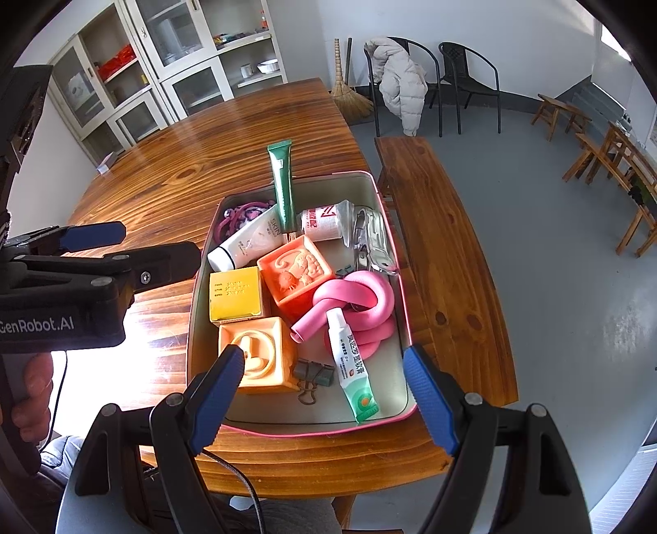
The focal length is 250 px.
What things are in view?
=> Tray, tubes, pink knot, orange blocks, yellow box, binder clip, table, bench, chairs, broom, cabinet
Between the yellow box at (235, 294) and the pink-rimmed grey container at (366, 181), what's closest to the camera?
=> Depth-wise, of the yellow box at (235, 294) and the pink-rimmed grey container at (366, 181), the nearer is the yellow box.
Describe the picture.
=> A robotic gripper is held over a tray of assorted small items on a wooden table, in a room with a white cabinet, chairs and a grey floor.
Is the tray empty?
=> No, it holds many items.
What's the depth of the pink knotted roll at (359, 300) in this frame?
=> The pink knotted roll at (359, 300) sits 18.6 centimeters from the camera.
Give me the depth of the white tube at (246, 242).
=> Along the camera's viewing axis, the white tube at (246, 242) is 22.8 centimeters out.
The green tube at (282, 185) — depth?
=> The camera depth at the green tube at (282, 185) is 23.5 centimeters.
